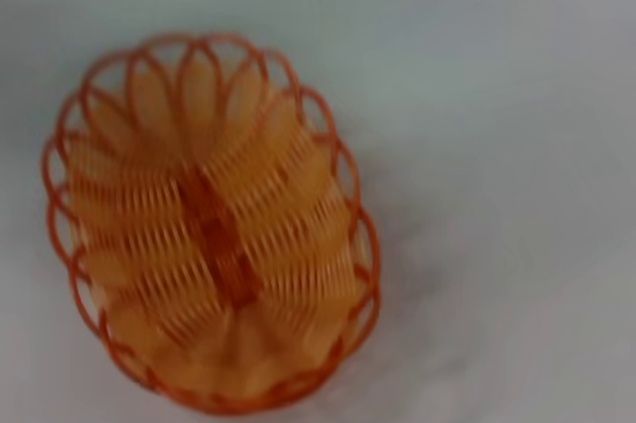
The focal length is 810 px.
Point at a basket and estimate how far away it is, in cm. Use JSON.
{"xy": [221, 248], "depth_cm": 34.9}
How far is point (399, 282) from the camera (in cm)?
33.3
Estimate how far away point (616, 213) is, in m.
0.336
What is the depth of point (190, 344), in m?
0.327
